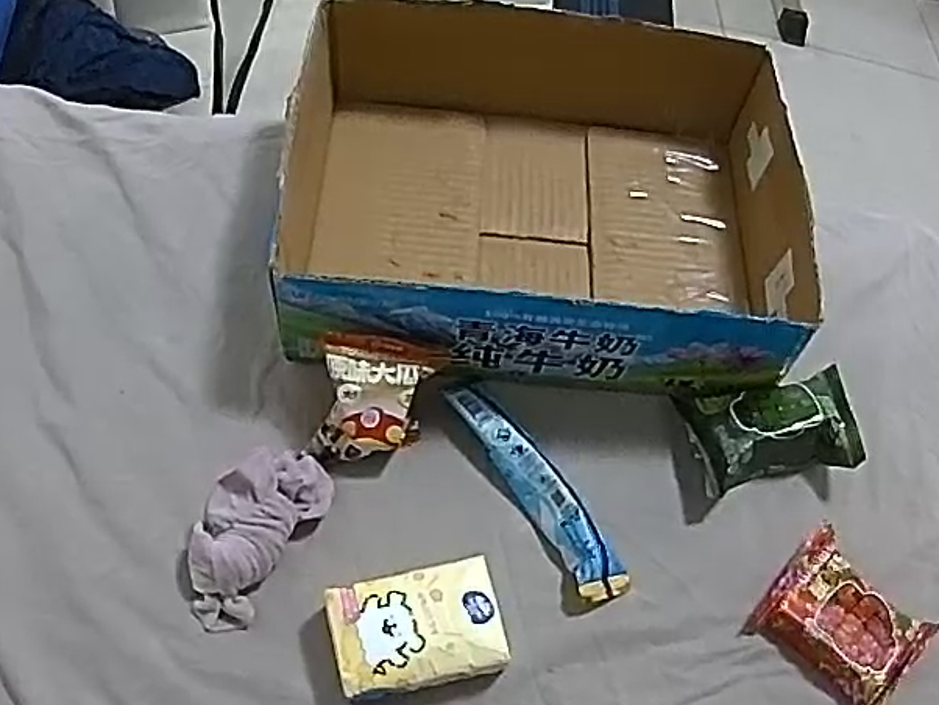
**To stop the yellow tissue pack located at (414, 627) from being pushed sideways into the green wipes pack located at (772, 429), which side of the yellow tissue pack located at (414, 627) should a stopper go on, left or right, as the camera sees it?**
Right

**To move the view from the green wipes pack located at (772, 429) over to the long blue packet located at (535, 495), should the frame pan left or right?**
Left

